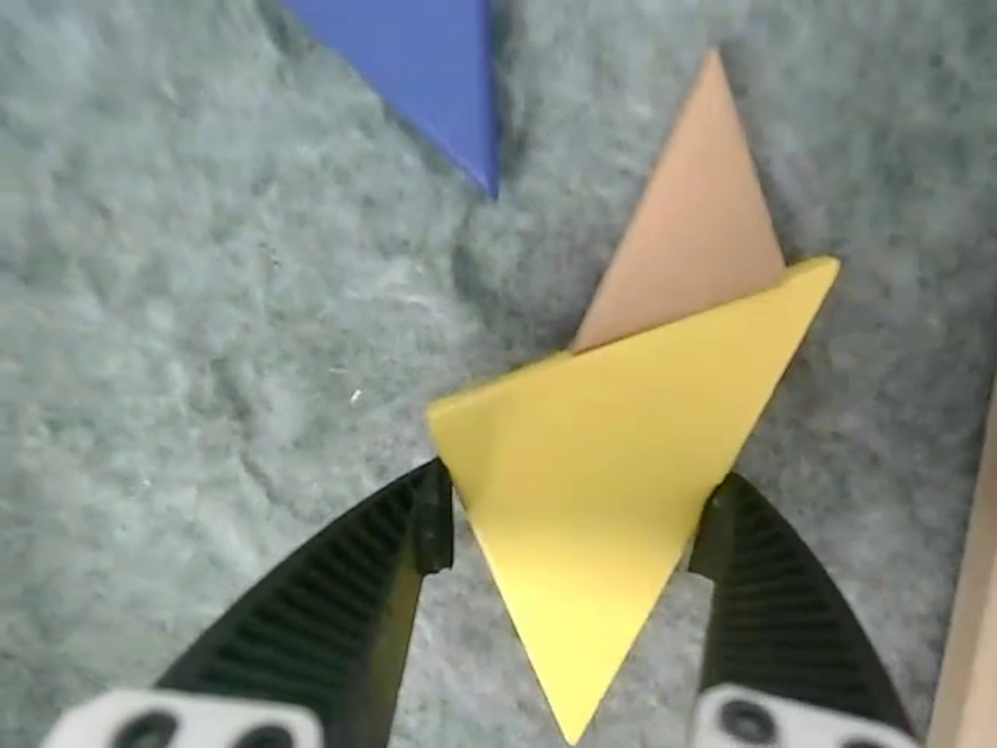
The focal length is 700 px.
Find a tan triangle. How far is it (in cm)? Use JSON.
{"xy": [694, 218], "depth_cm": 10.9}
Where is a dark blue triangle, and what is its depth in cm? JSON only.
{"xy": [413, 64], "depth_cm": 10.3}
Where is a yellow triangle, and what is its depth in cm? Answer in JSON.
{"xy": [623, 423], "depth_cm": 11.3}
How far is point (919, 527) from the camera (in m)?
0.123
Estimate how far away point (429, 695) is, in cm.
14.0
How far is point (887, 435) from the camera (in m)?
0.120
